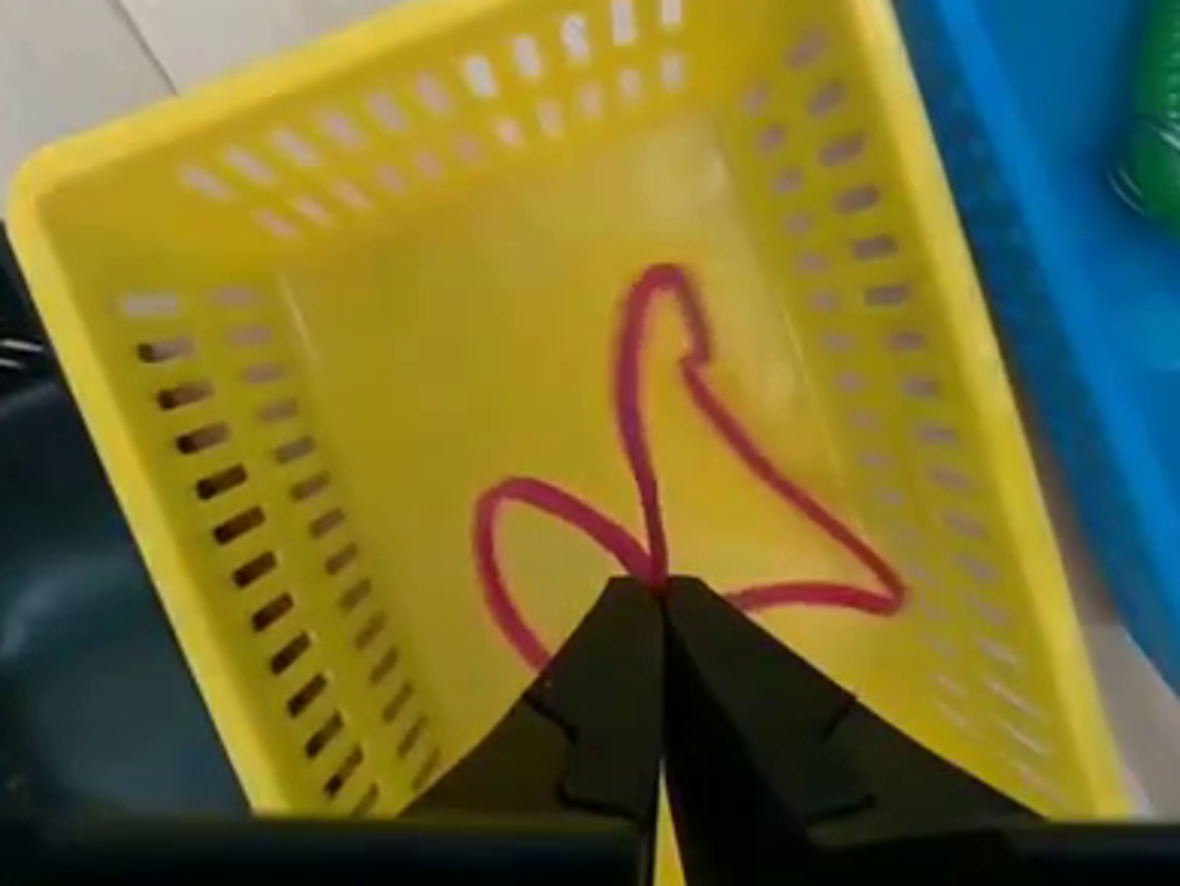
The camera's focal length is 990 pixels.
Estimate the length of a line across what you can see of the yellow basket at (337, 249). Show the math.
Actual span ≈ 11.3 cm
Edges: (158, 586), (987, 327)
Span in pixels = √((987 − 158)² + (586 − 327)²) = 869 px
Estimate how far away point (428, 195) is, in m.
0.171
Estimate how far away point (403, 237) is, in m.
0.177
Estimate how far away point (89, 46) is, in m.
0.179
